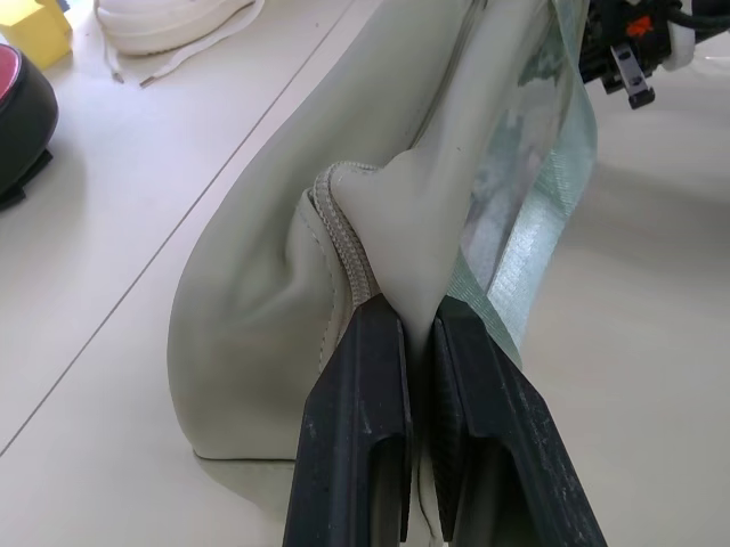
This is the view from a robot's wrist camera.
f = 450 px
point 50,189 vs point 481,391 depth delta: 292 mm
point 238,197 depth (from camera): 113 mm
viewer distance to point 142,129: 395 mm
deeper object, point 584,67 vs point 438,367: point 584,67
